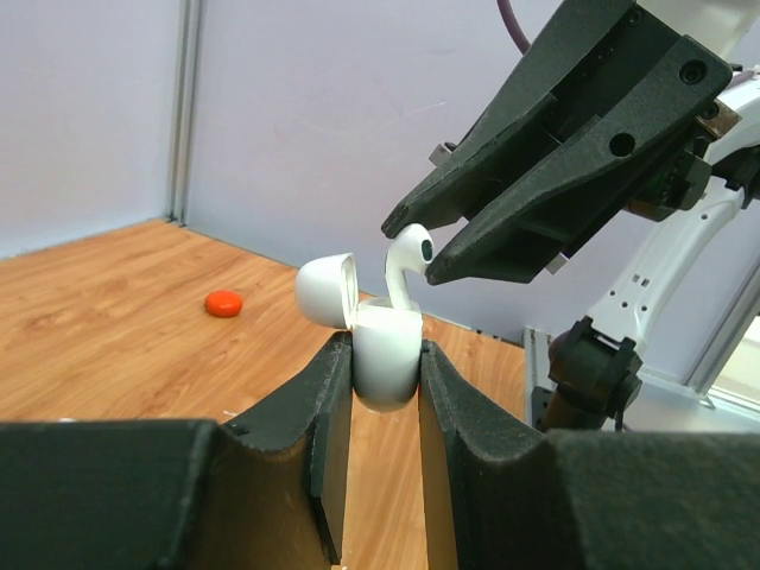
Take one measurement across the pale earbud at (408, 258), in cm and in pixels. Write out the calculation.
Real size: about 2.6 cm
Opposite edges: (392, 304), (421, 225)
Size in pixels = sqrt((421 - 392)^2 + (304 - 225)^2) = 84 px
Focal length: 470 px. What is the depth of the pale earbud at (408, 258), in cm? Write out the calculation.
Distance = focal length * real size / size in pixels = 470 * 2.6 / 84 = 14.5 cm
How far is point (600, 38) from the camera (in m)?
0.16
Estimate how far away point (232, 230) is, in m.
0.94
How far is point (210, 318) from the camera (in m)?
0.61
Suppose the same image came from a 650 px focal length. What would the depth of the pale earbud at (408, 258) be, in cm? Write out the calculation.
Distance = focal length * real size / size in pixels = 650 * 2.6 / 84 = 20.1 cm
